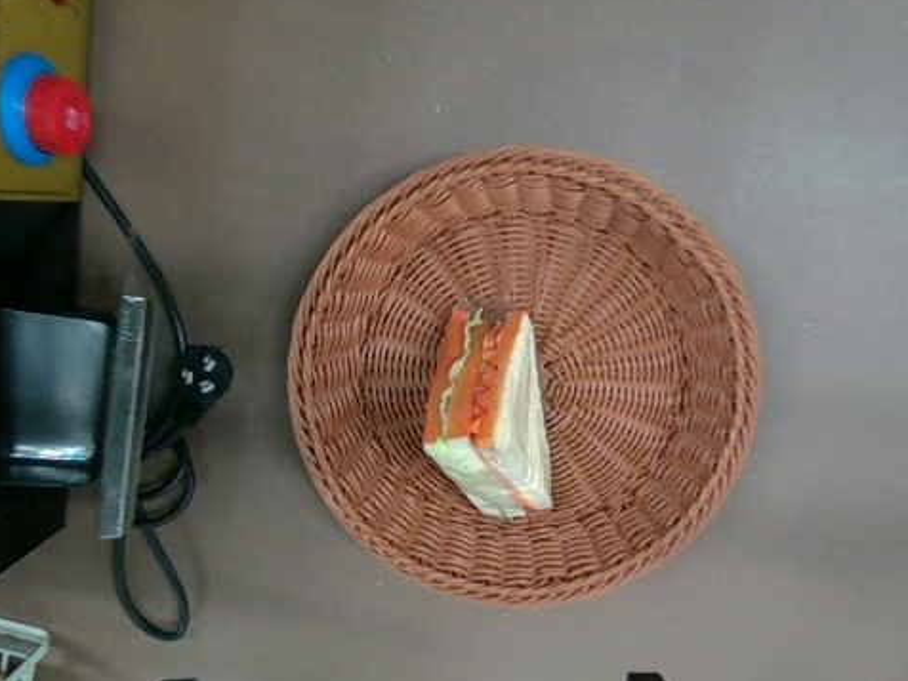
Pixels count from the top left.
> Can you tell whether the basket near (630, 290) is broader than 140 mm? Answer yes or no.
Yes.
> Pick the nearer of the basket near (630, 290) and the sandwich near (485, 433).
The sandwich.
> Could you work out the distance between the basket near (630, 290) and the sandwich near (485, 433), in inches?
6.3 in.
